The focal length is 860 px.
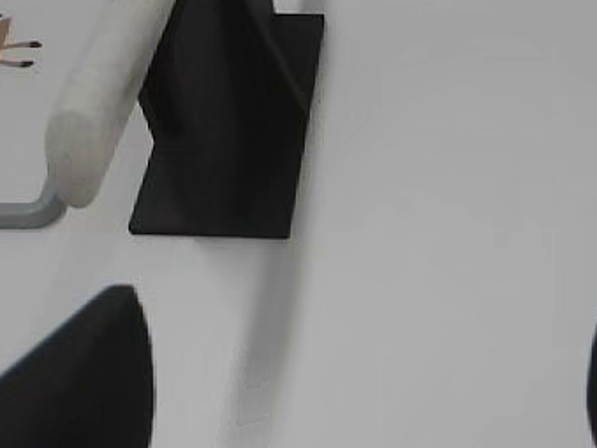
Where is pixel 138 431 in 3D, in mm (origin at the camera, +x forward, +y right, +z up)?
(118, -21, -27)

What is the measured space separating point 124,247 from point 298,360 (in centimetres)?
10.6

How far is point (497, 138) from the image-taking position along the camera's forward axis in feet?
1.440

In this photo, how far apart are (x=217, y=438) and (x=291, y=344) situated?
0.050 metres

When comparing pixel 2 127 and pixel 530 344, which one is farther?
pixel 2 127

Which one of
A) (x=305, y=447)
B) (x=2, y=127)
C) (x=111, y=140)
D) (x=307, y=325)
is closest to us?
(x=111, y=140)

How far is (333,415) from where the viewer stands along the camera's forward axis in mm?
366

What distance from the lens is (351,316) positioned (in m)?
0.391

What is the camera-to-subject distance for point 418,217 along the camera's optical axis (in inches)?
16.42

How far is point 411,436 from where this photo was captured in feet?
1.169

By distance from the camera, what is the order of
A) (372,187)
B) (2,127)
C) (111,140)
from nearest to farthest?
(111,140), (372,187), (2,127)

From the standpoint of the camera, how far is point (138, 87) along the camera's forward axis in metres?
0.300

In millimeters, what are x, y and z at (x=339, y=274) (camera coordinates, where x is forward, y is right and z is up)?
(405, 19, -23)

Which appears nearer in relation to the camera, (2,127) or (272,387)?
(272,387)

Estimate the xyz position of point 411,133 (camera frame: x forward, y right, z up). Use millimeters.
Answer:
(448, 59, 48)

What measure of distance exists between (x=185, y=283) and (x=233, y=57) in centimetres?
10.7

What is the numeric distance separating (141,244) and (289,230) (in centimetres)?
7.1

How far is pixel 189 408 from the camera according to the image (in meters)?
0.376

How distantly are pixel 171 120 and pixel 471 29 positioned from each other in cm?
21.2

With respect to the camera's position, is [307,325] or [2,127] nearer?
[307,325]

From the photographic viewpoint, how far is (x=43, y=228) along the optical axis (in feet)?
1.446

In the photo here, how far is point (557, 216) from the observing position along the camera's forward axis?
408 mm

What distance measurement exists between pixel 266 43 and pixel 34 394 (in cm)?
34.4
